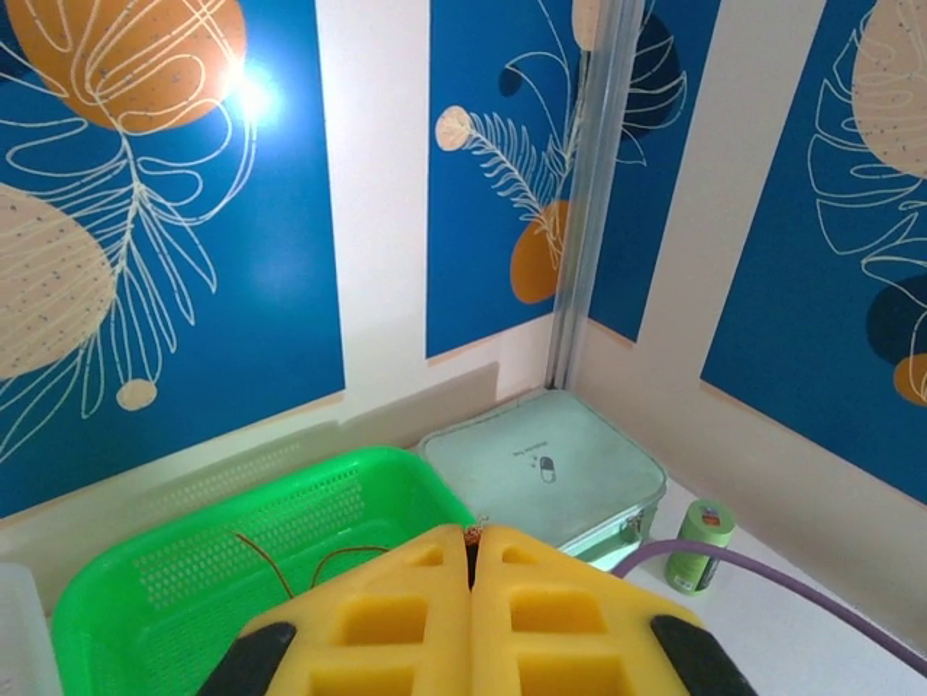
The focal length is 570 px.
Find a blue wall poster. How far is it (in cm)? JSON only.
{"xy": [819, 347], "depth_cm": 65.3}
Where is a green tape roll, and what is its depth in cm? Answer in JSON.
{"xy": [710, 522], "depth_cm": 60.0}
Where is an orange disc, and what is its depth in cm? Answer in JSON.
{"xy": [142, 65], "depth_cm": 44.7}
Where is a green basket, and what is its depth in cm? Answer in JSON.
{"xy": [149, 616], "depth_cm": 57.7}
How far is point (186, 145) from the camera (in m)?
0.491
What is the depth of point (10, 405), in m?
0.498
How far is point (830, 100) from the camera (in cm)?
57.3
